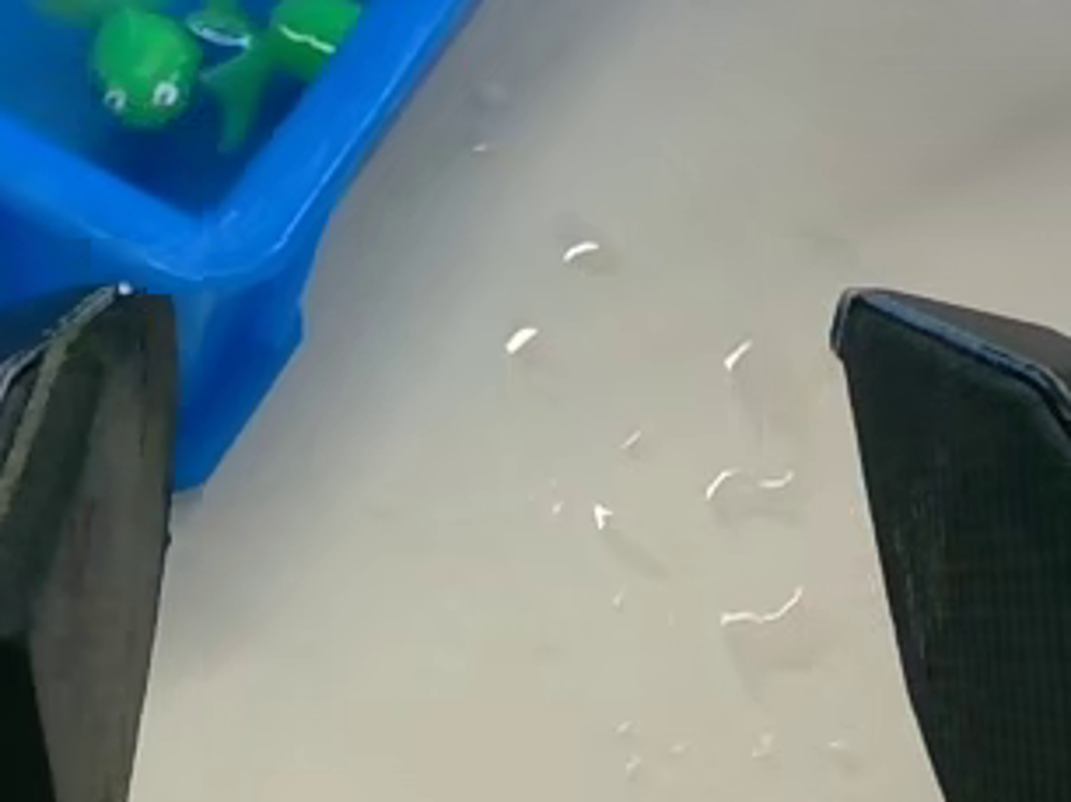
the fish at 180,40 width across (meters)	0.016
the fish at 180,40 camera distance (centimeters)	20.2
